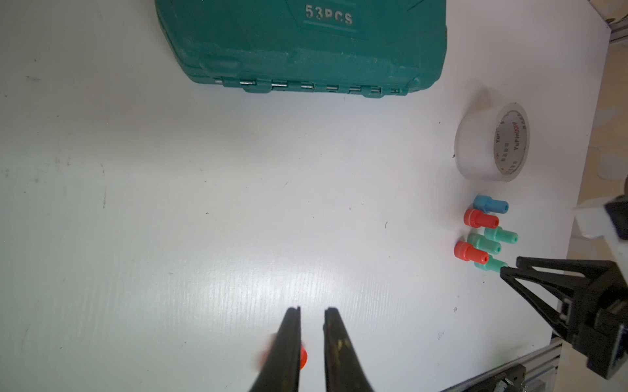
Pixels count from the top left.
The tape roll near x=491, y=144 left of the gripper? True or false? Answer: false
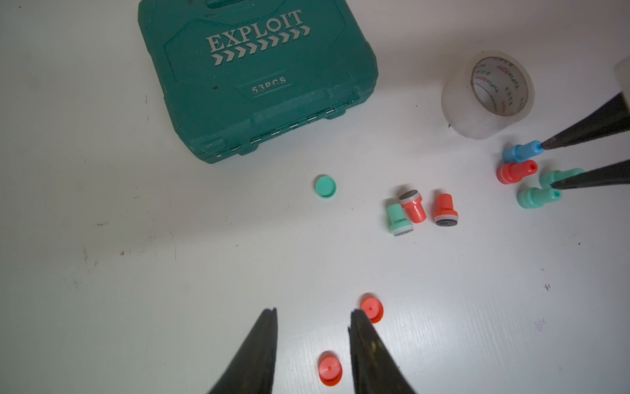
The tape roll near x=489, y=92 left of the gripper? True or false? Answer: false
